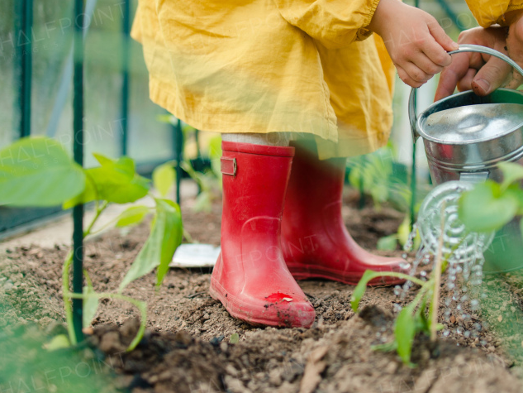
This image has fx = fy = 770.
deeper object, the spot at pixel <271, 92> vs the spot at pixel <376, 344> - The spot at pixel <271, 92>.
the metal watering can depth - 78.4 centimetres.
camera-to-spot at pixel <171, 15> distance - 88.3 centimetres.
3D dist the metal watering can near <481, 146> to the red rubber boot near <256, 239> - 29.2 centimetres.
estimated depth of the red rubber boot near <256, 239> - 90.1 centimetres.
